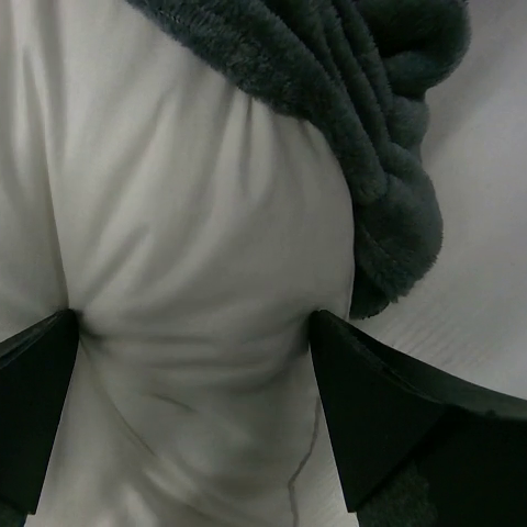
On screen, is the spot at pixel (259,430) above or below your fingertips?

below

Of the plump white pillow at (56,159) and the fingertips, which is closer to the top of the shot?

the plump white pillow at (56,159)

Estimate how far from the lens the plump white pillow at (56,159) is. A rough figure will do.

132 mm

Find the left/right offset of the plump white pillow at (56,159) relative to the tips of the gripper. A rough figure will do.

41 mm left

